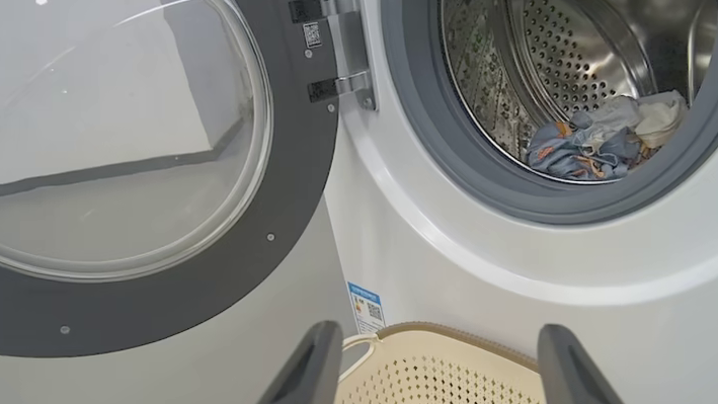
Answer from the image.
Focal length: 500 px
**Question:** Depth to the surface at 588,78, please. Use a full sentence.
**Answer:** Measured from the camera, the surface at 588,78 is 26.7 in away.

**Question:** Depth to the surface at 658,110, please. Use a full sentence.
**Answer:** Measured from the camera, the surface at 658,110 is 19.8 in away.

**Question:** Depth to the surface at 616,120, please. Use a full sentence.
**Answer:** Measured from the camera, the surface at 616,120 is 20.6 in away.

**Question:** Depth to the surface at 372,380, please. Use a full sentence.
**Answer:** Measured from the camera, the surface at 372,380 is 23.2 in away.

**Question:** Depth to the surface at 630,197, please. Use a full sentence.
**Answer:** Measured from the camera, the surface at 630,197 is 15.2 in away.

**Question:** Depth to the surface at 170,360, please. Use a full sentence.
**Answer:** Measured from the camera, the surface at 170,360 is 32.8 in away.

